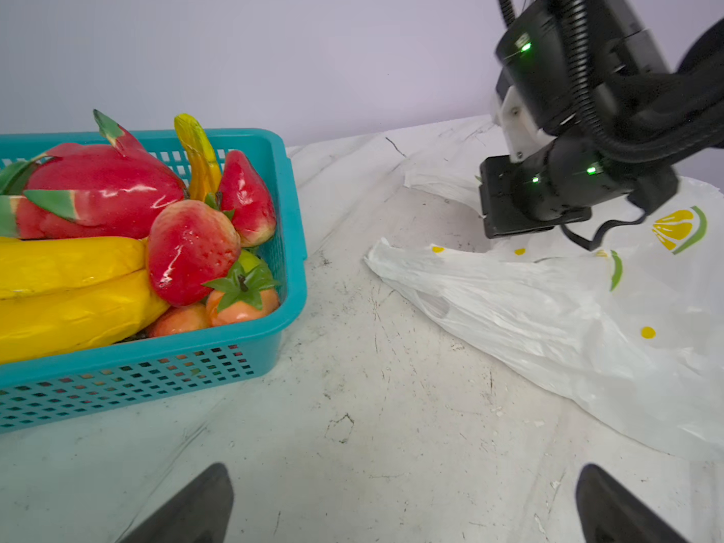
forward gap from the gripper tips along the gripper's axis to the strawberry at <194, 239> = 0.17m
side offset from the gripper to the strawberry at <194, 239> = Left: 0.15m
